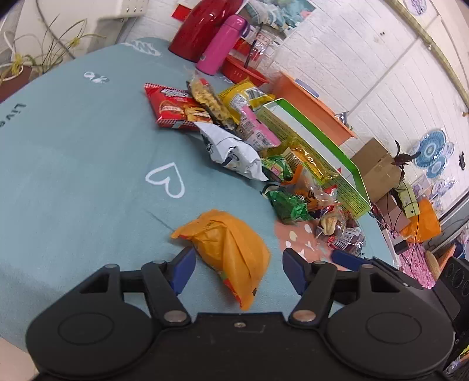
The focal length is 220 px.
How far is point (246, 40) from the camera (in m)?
0.582
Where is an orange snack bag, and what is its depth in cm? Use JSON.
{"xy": [231, 251], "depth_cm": 15.1}
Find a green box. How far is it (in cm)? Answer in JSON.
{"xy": [322, 141], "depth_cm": 52.2}
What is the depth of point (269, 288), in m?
0.201
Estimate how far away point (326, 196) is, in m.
0.285
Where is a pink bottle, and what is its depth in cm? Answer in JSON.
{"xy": [222, 44], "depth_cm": 47.5}
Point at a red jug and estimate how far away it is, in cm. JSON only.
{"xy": [202, 25], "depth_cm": 48.0}
